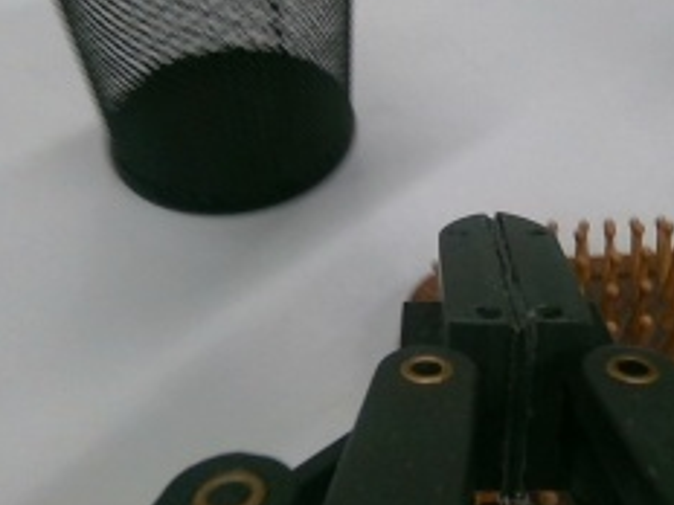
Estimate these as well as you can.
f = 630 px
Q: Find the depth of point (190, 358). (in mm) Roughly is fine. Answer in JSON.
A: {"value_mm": 170}
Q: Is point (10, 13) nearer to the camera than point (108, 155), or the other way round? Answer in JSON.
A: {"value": "point (108, 155)"}
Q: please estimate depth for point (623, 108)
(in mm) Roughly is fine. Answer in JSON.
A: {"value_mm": 230}
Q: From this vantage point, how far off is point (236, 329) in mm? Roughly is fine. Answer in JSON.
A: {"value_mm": 175}
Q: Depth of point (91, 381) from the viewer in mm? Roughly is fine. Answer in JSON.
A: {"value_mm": 167}
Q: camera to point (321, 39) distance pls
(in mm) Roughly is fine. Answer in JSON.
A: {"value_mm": 172}
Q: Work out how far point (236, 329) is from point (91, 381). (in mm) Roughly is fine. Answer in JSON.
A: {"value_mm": 36}
